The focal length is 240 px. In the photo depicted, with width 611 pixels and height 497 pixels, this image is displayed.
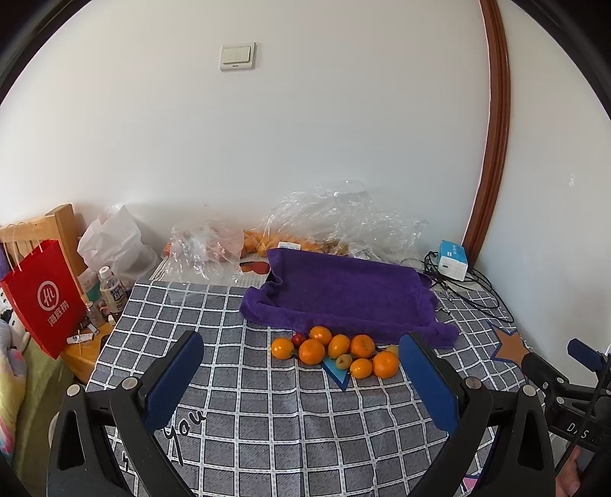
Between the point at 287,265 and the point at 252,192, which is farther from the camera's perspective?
the point at 252,192

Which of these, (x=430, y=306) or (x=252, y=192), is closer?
(x=430, y=306)

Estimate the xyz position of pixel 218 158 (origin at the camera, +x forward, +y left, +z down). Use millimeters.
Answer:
(544, 218, -278)

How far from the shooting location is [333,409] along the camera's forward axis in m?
0.268

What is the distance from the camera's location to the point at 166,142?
0.499 m

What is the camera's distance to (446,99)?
18.22 inches

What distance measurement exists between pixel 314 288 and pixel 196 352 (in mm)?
397

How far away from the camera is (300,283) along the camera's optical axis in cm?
49.5

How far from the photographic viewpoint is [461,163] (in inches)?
22.32

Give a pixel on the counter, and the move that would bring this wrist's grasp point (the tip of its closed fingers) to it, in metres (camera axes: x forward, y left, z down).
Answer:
(267,421), offset (0.114, 0.042, 0.159)

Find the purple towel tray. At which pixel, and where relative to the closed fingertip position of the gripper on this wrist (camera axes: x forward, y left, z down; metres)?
(344, 294), offset (0.343, -0.086, 0.026)

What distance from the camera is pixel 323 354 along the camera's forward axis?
1.084 ft

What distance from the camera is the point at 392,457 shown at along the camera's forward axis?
20.3cm

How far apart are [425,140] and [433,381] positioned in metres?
0.684

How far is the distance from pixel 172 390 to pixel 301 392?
252mm

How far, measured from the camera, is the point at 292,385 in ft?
0.970

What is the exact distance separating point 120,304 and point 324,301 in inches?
19.15

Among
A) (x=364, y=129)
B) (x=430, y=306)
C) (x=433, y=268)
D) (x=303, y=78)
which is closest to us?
(x=430, y=306)

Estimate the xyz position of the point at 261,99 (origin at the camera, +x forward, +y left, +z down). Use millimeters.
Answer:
(473, 100, -410)
